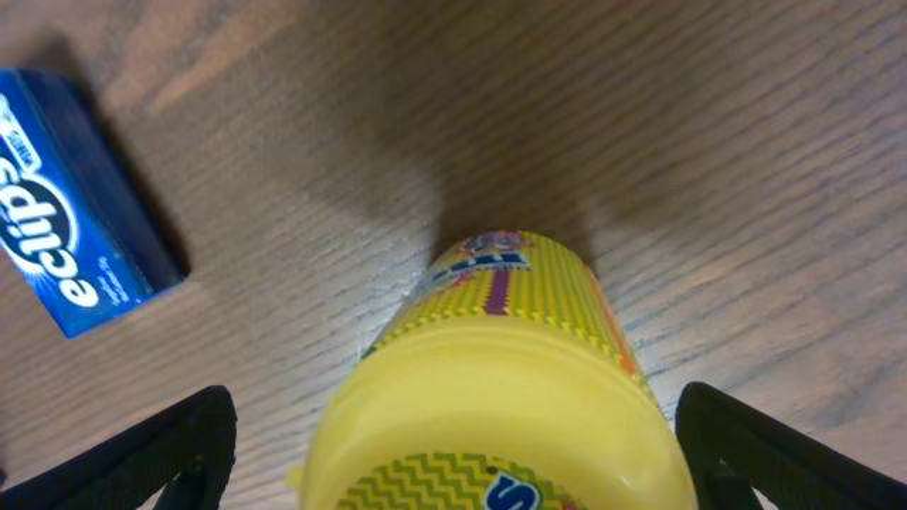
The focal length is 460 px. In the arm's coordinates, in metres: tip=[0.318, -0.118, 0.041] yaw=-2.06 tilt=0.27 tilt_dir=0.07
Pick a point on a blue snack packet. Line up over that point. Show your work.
Blue snack packet: pixel (80, 240)
Going straight down, the gripper lands at: (474, 329)
Gap right in the picture ~ -0.118 m
Gap up in the picture ~ 0.029 m
Picture right, in the arm's axes = (cos(yaw), sin(yaw)) = (cos(-2.06), sin(-2.06)) = (-0.470, -0.883)
Picture up, in the arm's axes = (-sin(yaw), cos(yaw)) = (0.883, -0.470)
Move = gap right * picture right + gap up * picture up = -0.118 * (-0.470, -0.883) + 0.029 * (0.883, -0.470) = (0.081, 0.091) m
Target = tip + move = (0.318, -0.118) + (0.081, 0.091) = (0.399, -0.027) m
Length of the move = sqrt(0.081**2 + 0.091**2) = 0.122 m
Lined up already (within 0.02 m)? 0.122 >= 0.02, so no
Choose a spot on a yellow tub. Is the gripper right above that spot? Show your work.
Yellow tub: pixel (492, 415)
Going straight down, the gripper lands at: (474, 329)
Gap right in the picture ~ 0.011 m
Gap up in the picture ~ 0.024 m, after correcting for the viewing angle (in raw pixels, the point is below the landing spot)
Picture right, in the arm's axes = (cos(yaw), sin(yaw)) = (cos(-2.06), sin(-2.06)) = (-0.470, -0.883)
Picture up, in the arm's axes = (-sin(yaw), cos(yaw)) = (0.883, -0.470)
Move = gap right * picture right + gap up * picture up = 0.011 * (-0.470, -0.883) + 0.024 * (0.883, -0.470) = (0.016, -0.021) m
Target = tip + move = (0.318, -0.118) + (0.016, -0.021) = (0.334, -0.139) m
Length of the move = sqrt(0.016**2 + (-0.021)**2) = 0.026 m
Lined up (within 0.02 m)? 0.026 >= 0.02, so no
